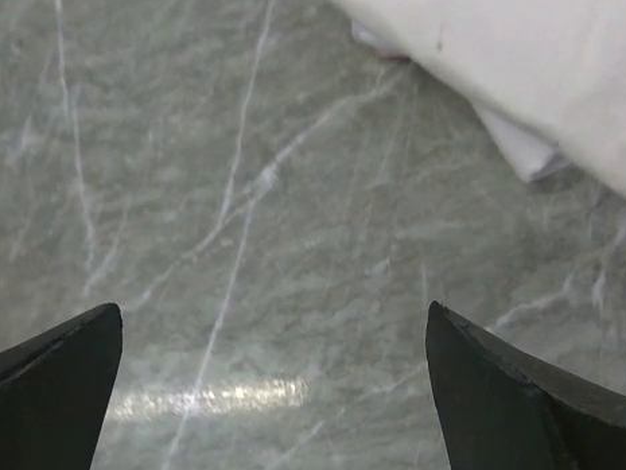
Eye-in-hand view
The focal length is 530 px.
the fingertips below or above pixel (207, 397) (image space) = above
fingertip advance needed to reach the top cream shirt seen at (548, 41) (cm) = 16.1
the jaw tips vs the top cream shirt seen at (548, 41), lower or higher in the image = lower
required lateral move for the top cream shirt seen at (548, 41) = right
